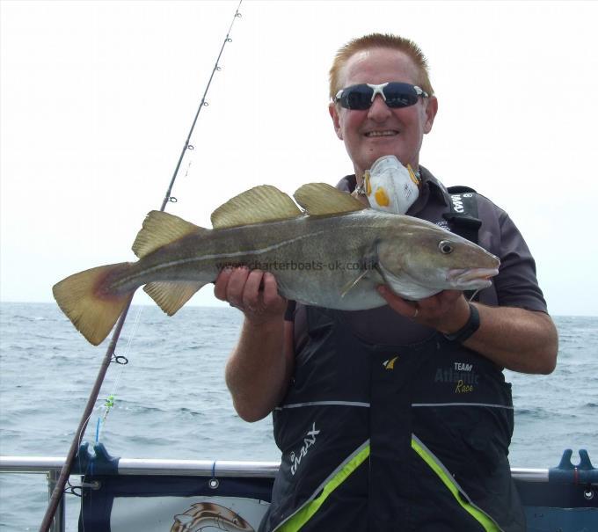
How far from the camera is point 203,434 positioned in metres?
9.74

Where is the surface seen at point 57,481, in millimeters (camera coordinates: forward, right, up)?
(3477, -1371, -1223)

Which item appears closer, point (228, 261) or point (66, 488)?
point (228, 261)

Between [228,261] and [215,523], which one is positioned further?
[215,523]

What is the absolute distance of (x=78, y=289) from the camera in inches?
111

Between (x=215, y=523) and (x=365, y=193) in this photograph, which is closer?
(x=365, y=193)

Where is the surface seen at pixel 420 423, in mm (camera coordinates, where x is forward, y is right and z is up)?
(2559, 509, -658)

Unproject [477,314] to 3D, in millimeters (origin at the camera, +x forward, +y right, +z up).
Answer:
(2496, 726, -197)

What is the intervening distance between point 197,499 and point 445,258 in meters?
2.14

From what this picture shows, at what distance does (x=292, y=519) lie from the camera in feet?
8.49

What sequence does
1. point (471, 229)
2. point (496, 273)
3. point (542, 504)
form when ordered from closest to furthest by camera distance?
1. point (496, 273)
2. point (471, 229)
3. point (542, 504)

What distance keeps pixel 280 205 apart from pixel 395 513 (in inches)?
54.9

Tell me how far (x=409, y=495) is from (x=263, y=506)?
1.35m

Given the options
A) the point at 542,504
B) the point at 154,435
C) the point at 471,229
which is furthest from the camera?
the point at 154,435

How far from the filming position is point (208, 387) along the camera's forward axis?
14.3m

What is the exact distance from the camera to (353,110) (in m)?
3.03

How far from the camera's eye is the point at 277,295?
2.63m

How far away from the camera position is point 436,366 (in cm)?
264

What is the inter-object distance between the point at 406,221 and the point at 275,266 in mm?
595

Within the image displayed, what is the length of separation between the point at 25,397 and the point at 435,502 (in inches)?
498

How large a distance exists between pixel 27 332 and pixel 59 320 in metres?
17.2

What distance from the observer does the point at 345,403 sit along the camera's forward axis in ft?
8.63

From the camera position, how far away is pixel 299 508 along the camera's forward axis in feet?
8.41
